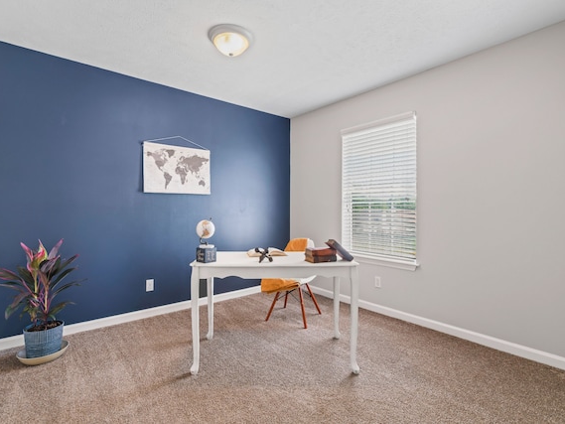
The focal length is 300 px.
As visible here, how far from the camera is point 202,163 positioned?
3557 mm

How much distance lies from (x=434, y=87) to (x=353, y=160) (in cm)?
112

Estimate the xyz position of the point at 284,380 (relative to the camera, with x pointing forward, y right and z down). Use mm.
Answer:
(2013, 11, 1151)

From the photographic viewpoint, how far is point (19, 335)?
2.44 meters

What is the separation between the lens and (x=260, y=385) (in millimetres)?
1954

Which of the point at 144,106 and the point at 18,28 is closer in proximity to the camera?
the point at 18,28

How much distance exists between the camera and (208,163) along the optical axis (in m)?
3.61

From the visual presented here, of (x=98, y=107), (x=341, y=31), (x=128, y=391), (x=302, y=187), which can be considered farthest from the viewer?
(x=302, y=187)

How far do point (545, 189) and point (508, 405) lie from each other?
1552 millimetres

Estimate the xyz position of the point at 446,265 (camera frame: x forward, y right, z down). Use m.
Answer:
(2.85, 1.55, 0.51)

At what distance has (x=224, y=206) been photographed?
3811 millimetres

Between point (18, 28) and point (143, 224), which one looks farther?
point (143, 224)

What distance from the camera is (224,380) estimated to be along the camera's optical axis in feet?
6.55

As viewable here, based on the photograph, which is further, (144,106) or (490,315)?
(144,106)

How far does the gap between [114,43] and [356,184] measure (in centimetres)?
281

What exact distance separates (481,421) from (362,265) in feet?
6.39

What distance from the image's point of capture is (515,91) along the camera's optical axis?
2.42 m

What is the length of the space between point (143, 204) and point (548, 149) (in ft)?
11.8

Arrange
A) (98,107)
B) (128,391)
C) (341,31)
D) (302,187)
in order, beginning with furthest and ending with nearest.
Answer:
(302,187)
(98,107)
(341,31)
(128,391)

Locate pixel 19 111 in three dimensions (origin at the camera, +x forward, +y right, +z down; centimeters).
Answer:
(243, -223, -85)

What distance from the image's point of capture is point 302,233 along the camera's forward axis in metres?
4.33

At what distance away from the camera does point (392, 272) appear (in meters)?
3.25

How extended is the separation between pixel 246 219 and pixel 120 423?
2.70 metres
